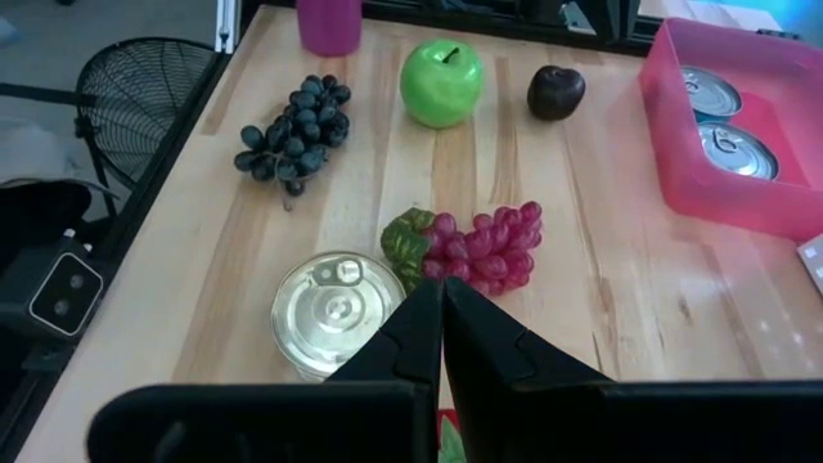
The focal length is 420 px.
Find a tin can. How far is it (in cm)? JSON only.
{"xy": [341, 293], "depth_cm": 27.6}
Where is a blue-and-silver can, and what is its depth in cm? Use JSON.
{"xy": [715, 100], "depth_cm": 45.7}
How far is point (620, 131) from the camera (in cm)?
46.1
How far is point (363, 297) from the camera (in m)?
0.28
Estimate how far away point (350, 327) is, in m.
0.26
